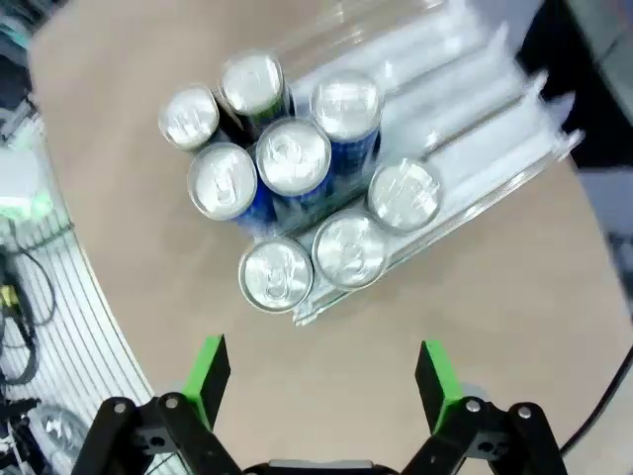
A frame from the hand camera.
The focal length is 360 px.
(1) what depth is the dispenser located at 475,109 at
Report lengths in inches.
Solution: Roughly 14.1 in from the viewpoint.
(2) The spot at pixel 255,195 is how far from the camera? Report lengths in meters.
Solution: Estimated at 0.244 m.
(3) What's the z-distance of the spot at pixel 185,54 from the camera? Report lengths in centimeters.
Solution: About 39.8 cm.
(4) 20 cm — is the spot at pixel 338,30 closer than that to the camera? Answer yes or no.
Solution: no
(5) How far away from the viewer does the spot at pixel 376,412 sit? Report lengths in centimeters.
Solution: 37.3 cm or so.
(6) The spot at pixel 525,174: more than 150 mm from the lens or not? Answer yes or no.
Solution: yes
